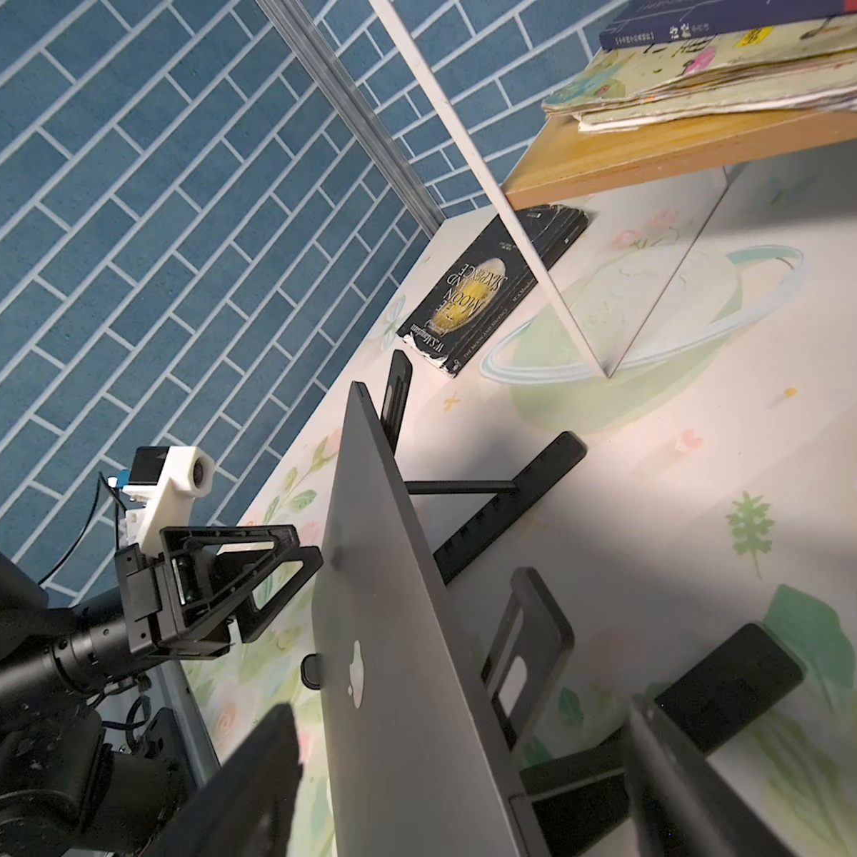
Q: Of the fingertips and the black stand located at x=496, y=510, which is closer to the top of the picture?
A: the black stand located at x=496, y=510
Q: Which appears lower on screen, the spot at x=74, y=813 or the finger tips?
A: the spot at x=74, y=813
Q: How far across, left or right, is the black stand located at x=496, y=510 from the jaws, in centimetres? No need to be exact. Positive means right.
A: 4
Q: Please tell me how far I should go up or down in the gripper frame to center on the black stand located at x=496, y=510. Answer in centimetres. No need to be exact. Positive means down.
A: 13
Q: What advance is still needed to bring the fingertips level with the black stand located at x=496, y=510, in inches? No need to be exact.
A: 10
